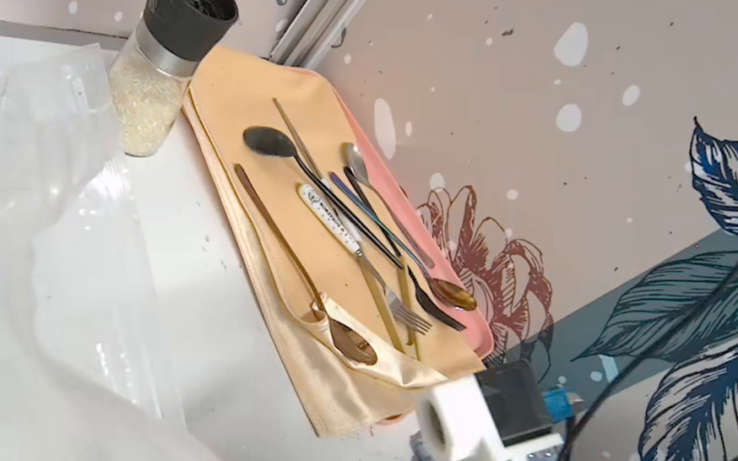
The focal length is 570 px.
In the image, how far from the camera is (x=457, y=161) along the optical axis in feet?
2.24

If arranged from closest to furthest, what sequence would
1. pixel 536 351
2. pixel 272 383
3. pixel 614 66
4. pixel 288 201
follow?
pixel 272 383
pixel 288 201
pixel 614 66
pixel 536 351

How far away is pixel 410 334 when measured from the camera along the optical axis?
56.3cm

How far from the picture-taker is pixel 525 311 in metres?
0.66

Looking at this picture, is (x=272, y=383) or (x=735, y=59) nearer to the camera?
(x=272, y=383)

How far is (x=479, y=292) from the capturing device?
0.68 m

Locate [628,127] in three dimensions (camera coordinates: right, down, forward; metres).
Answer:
(0.227, -0.082, 0.597)

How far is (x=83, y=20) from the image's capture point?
0.53 m

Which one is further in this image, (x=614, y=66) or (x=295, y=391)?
(x=614, y=66)

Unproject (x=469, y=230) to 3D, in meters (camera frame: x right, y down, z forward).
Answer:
(0.105, 0.004, 0.682)

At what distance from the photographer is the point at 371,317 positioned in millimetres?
541

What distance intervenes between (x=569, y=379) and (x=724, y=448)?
0.14 metres

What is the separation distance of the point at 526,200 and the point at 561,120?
3.06 inches

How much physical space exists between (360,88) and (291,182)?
207mm

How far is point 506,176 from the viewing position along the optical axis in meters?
0.66

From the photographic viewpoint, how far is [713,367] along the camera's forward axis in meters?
0.58

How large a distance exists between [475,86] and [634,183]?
180 millimetres

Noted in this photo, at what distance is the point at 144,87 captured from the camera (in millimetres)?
412

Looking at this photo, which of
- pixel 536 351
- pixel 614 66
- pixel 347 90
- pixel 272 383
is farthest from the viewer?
pixel 347 90

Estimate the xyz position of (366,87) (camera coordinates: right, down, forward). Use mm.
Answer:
(-10, -158, 730)

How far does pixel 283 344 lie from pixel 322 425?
0.07 metres

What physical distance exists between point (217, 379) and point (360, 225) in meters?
0.26

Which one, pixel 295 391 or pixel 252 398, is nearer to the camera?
pixel 252 398
